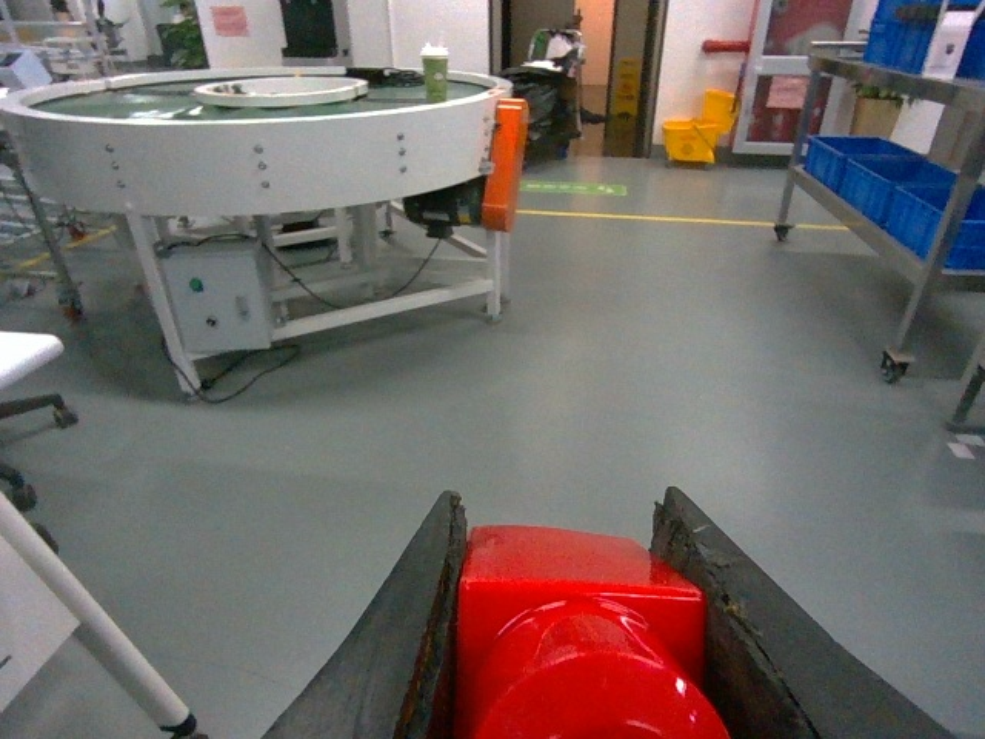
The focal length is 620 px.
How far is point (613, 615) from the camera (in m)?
0.07
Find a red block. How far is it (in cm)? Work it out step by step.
Position in the image: (577, 618)
Edges: (457, 631), (704, 631)
Size in pixels = 704 - 457 = 247 px
True size ≈ 3.1 cm
Depth = focal length * true size / size in pixels = 620 * 3.1 / 247 = 7.8 cm
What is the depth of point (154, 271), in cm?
173.6
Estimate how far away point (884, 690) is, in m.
0.06
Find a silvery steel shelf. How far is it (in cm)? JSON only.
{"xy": [931, 254], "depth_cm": 188.0}
